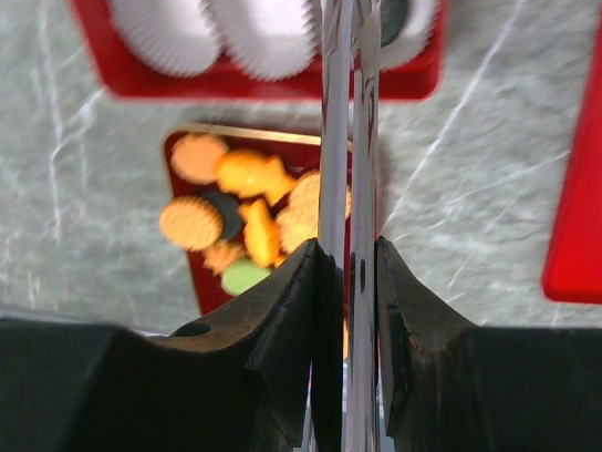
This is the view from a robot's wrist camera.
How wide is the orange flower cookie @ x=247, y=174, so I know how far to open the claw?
3.4 cm
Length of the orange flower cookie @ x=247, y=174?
5.8 cm
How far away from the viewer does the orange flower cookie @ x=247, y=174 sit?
32.2 cm
